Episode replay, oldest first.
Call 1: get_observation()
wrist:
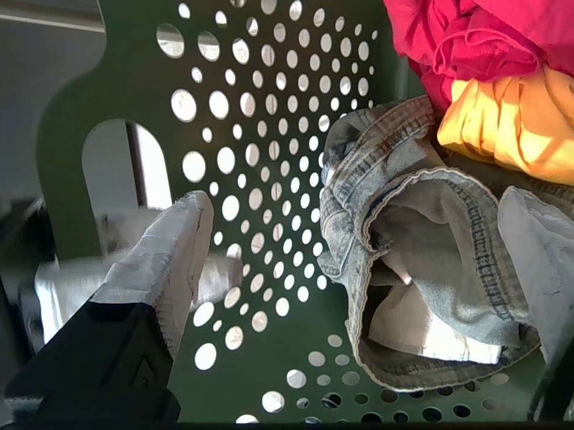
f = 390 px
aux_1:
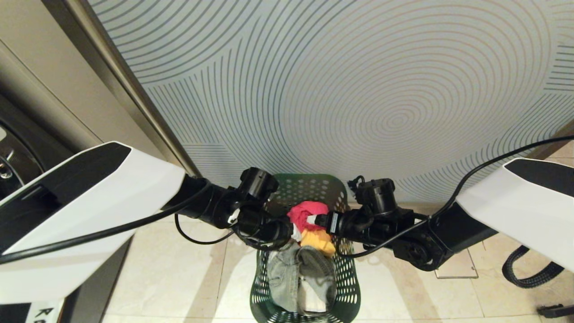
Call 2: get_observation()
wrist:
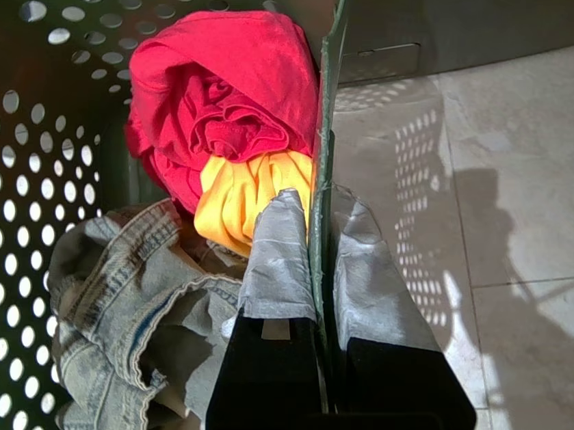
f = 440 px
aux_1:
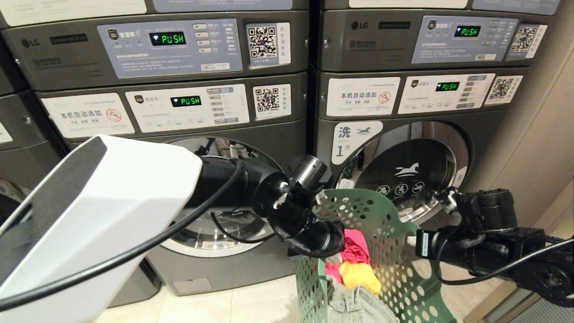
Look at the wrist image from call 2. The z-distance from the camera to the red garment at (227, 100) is 31cm.
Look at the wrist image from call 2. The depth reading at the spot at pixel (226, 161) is 31cm.
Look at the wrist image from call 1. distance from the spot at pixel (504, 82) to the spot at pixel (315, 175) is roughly 15cm
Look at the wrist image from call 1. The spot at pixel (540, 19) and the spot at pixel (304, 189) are 19cm apart.
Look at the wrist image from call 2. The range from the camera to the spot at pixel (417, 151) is 83cm.
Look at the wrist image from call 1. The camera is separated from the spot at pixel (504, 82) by 23cm.
